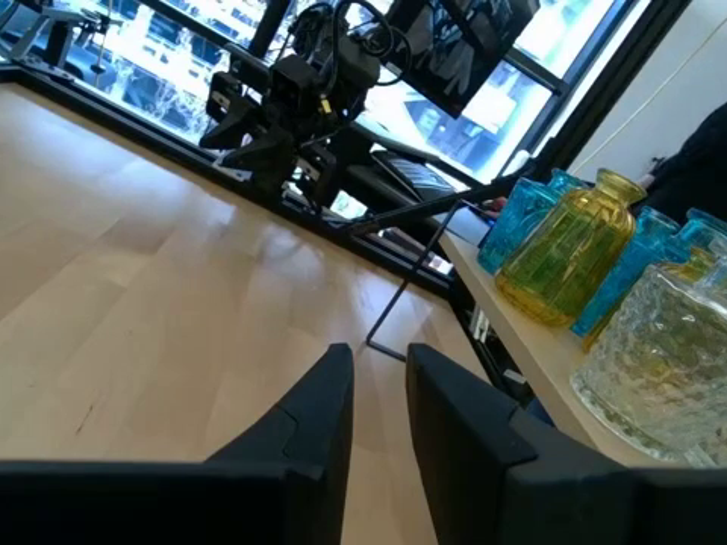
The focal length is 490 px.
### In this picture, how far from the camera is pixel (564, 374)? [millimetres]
Roughly 284 millimeters.

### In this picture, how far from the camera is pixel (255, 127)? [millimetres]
Roughly 690 millimeters.

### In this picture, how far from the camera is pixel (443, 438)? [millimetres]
Roughly 80 millimeters.

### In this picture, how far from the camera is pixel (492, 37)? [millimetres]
Roughly 1311 millimeters.

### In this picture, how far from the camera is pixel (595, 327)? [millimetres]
Roughly 354 millimeters.

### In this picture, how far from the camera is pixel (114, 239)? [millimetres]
Roughly 429 millimeters.

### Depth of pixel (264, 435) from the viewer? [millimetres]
64 millimeters or so.

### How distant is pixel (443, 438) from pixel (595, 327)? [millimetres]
Somewhere around 312 millimeters.

